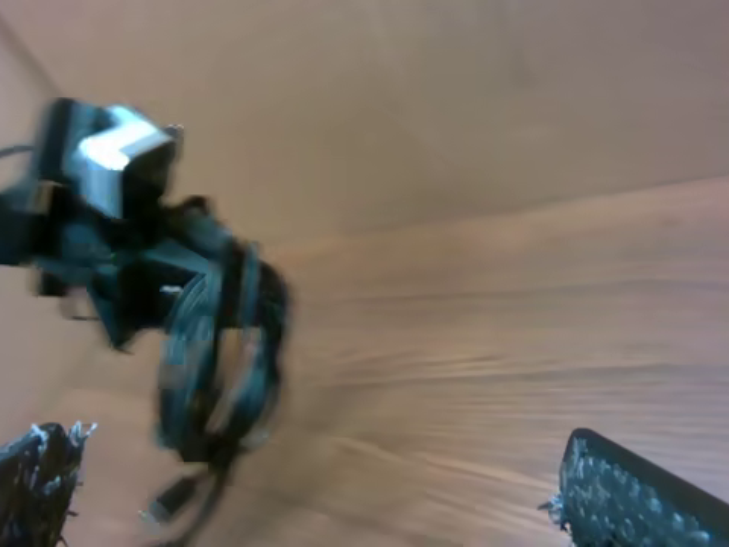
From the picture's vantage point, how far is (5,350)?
0.886 metres

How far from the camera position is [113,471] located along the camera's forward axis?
0.652 m

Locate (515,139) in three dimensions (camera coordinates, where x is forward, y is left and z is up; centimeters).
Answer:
(62.1, -18.5, 16.6)

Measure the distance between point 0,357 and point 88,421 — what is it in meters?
0.281

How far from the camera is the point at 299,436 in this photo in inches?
21.98

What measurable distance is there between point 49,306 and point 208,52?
64.4 centimetres

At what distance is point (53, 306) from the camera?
0.974 meters

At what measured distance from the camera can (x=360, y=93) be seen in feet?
2.117

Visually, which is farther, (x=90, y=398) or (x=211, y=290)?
(x=90, y=398)

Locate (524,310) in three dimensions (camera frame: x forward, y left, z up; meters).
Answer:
(0.555, -0.174, -0.041)

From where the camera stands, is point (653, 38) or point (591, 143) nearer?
point (653, 38)

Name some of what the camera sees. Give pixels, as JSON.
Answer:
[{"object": "coil", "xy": [216, 365]}]

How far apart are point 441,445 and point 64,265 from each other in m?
0.364

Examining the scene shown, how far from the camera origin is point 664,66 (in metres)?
0.513

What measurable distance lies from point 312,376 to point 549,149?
40.4 cm

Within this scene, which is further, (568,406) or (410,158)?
(410,158)

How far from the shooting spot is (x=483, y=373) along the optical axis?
0.519 m

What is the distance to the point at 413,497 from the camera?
1.482ft
